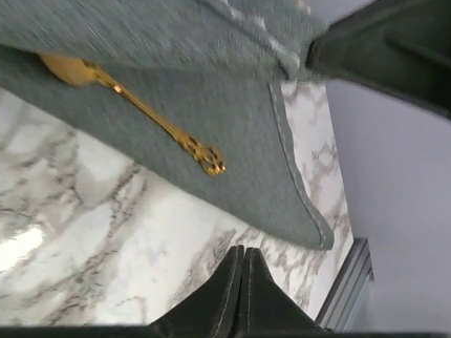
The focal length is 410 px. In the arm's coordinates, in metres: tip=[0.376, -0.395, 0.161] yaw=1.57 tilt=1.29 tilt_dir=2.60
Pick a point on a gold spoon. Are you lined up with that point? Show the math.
Gold spoon: pixel (77, 72)
Where the gripper would land if it went straight down: (28, 252)
Offset right in the picture ≈ 0.008 m
Offset up in the picture ≈ 0.096 m
Picture right, in the arm's axes = (cos(yaw), sin(yaw)) = (cos(1.57), sin(1.57)) = (0.001, 1.000)
Picture up, in the arm's axes = (-sin(yaw), cos(yaw)) = (-1.000, 0.001)
Move = offset right · picture right + offset up · picture up = 0.008 · (0.001, 1.000) + 0.096 · (-1.000, 0.001) = (-0.096, 0.008) m
Goal = tip + move = (0.376, -0.395) + (-0.096, 0.008) = (0.280, -0.387) m
Length of the move = √((-0.096)² + 0.008²) = 0.096 m
Lined up (within 0.02 m)? 0.096 ≥ 0.02, so no
